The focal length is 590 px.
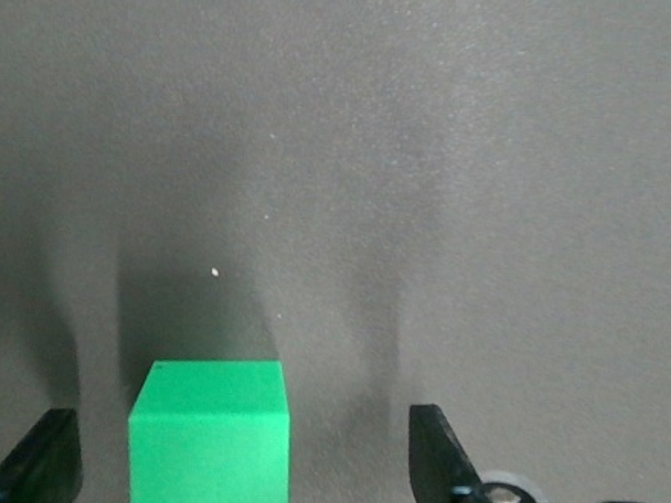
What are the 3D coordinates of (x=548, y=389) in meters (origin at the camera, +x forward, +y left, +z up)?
(0.177, -0.061, -0.040)

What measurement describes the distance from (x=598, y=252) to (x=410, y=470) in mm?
80

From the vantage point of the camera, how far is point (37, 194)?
148mm

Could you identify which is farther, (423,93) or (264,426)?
(423,93)

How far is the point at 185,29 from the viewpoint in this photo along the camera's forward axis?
147mm

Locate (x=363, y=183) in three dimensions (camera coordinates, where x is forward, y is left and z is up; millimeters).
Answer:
(160, -7, 18)

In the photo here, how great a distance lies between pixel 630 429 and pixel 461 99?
0.109 meters

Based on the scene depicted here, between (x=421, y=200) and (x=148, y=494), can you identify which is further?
(x=421, y=200)

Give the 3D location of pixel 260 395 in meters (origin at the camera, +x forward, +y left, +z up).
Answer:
(0.137, 0.018, -0.033)

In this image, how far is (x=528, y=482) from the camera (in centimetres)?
18.0

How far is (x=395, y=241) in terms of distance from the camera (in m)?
0.164

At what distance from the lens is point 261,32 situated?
15.0 centimetres

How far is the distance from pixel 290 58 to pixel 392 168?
0.131ft

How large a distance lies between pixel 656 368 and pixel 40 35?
194mm

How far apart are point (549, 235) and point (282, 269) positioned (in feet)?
0.247

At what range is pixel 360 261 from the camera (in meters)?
0.163

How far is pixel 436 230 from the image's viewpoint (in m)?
0.165

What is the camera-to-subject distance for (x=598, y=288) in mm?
175

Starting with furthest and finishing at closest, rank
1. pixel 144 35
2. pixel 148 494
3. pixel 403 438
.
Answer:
pixel 403 438, pixel 144 35, pixel 148 494

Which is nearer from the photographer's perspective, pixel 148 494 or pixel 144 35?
pixel 148 494

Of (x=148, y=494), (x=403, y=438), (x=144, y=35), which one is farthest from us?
(x=403, y=438)

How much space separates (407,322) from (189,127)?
0.080 m

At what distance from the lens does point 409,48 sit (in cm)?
15.7
